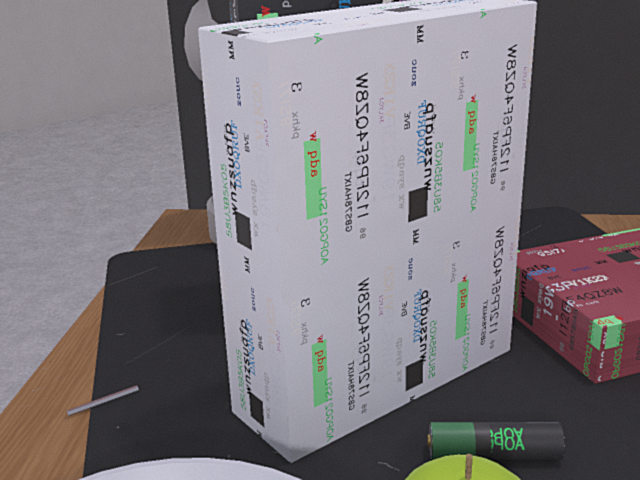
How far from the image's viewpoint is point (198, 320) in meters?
0.535

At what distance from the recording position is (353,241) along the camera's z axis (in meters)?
0.374

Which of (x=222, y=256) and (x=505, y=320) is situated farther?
(x=505, y=320)

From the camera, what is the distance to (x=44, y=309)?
6.307ft

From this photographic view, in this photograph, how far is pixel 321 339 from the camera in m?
0.381

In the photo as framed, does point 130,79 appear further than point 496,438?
Yes

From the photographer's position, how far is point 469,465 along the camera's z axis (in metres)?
0.293

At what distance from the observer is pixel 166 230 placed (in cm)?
69.0

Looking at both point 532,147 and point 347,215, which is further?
point 532,147

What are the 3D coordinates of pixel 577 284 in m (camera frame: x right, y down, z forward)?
(0.160, 0.028, 0.484)

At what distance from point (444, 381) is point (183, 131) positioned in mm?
471

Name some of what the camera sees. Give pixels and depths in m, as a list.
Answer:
- box [364, 204]: 0.371 m
- battery [497, 440]: 0.384 m

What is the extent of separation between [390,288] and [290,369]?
68mm

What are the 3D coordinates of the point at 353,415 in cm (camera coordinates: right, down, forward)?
(1.8, 9.3, 41.3)

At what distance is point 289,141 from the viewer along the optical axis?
0.332m

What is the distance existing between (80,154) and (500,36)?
2956 mm

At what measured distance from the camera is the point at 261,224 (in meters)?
0.354

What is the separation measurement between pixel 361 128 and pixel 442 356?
0.515 feet
